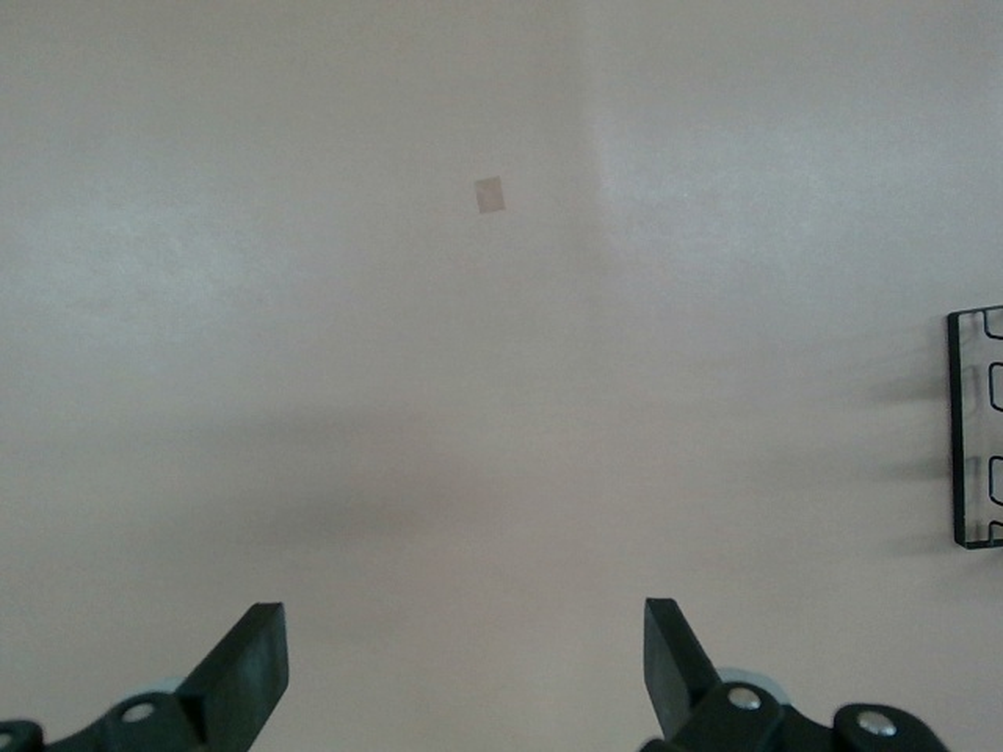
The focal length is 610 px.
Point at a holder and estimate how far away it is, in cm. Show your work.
Location: (975, 428)
Endpoints: (974, 309), (974, 549)
Size in the image = 549 - 309 = 240 px
True size ≈ 22.8 cm
Depth = focal length · true size / size in the image = 610 · 22.8 / 240 = 58.0 cm
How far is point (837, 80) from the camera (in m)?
0.527
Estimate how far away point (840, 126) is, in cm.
53.2
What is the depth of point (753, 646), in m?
0.600
